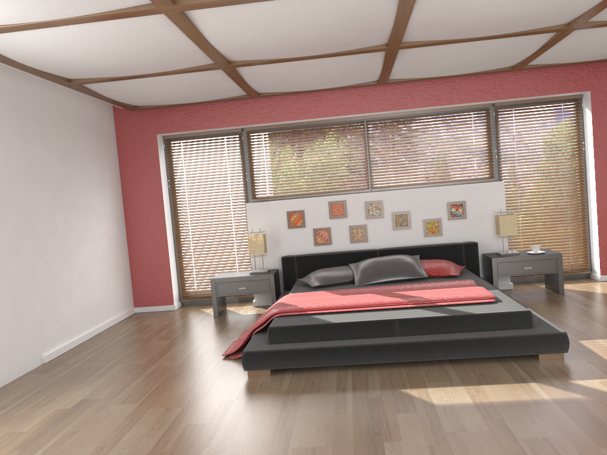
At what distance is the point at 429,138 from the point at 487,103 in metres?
0.75

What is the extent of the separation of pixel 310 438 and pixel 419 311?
4.94 ft

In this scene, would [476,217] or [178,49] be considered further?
[476,217]

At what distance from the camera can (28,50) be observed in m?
3.51

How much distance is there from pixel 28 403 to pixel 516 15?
165 inches

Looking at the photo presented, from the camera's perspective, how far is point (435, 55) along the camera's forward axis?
4.58 metres

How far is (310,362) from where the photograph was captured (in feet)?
11.8

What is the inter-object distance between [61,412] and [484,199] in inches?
180

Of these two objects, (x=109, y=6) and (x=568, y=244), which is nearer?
(x=109, y=6)

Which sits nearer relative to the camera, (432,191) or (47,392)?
(47,392)

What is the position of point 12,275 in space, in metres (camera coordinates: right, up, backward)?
(-2.30, -0.38, -4.16)

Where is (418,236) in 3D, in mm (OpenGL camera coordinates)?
(1296, -103, -5910)

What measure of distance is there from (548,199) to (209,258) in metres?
4.04

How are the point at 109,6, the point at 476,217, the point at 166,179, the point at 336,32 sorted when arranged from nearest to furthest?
the point at 109,6 < the point at 336,32 < the point at 476,217 < the point at 166,179

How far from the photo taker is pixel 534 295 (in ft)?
17.8

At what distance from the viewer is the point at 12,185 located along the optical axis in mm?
4252

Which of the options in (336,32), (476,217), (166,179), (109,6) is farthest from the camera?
(166,179)

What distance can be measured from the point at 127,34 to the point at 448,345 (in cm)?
292

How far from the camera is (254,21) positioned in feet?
10.9

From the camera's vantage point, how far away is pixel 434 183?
616 cm

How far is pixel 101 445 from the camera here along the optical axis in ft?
9.14

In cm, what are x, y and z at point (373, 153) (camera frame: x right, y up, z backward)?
(83, 87, -617)

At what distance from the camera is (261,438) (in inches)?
107
